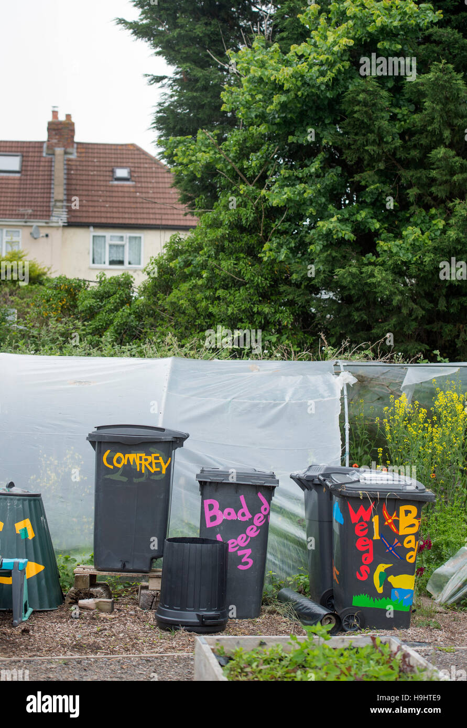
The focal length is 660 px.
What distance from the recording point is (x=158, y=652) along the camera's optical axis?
432 centimetres

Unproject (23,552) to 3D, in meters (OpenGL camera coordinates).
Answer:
(-1.62, -1.45, -5.06)

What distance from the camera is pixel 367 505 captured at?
4875 mm

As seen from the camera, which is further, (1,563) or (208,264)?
(208,264)

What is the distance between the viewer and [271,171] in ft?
37.7

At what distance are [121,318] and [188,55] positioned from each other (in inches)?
246

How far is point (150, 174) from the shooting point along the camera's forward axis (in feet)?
80.5

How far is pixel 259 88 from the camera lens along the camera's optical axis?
434 inches

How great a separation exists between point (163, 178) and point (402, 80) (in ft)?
49.1

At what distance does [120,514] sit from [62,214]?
18.9 meters

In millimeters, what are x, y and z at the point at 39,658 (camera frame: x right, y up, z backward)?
(-1222, -1849, -4121)

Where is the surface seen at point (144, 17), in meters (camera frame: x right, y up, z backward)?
(-2.03, 7.92, -14.98)

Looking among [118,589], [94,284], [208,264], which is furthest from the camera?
[94,284]

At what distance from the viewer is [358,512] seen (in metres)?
4.88

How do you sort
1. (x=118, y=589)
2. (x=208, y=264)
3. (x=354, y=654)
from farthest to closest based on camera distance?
(x=208, y=264)
(x=118, y=589)
(x=354, y=654)

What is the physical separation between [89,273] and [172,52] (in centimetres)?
963

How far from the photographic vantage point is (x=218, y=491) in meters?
5.16

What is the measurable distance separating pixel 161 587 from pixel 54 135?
22.6 metres

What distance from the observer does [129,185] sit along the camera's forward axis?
23938 millimetres

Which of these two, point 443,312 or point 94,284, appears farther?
point 94,284

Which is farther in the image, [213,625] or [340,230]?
[340,230]

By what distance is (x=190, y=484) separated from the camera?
20.3ft

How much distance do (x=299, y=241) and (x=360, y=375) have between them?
4.58m
